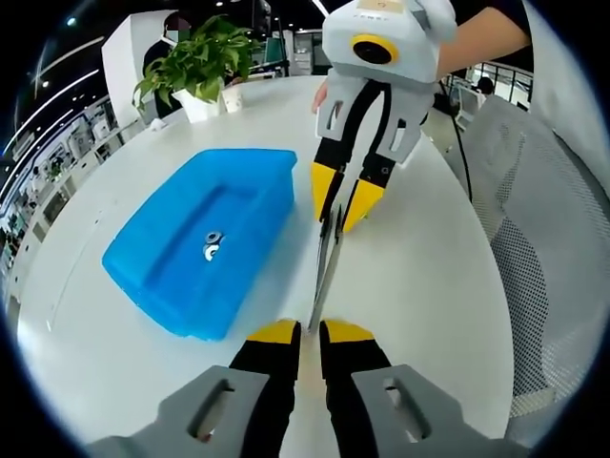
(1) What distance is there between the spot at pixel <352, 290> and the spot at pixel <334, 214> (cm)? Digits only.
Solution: 7.9
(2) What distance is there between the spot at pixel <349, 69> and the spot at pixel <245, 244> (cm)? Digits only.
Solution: 14.4
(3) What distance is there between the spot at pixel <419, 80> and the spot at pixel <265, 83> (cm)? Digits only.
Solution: 136.7
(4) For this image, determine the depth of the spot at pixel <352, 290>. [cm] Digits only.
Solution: 13.8
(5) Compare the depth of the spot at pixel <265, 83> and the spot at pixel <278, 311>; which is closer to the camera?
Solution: spot at pixel <278, 311>
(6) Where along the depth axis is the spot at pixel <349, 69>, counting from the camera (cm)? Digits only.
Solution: 10.7
